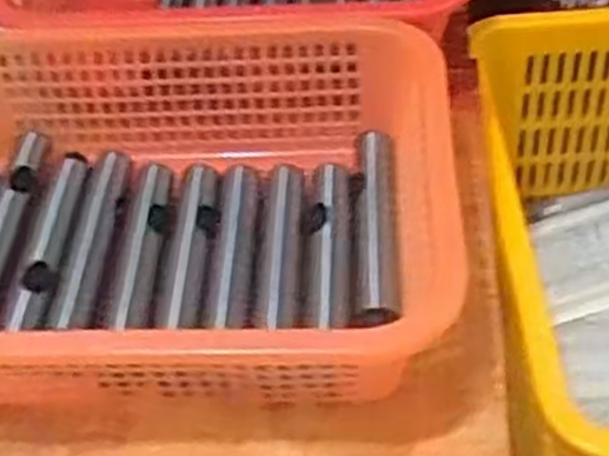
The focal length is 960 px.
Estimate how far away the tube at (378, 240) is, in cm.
56.1
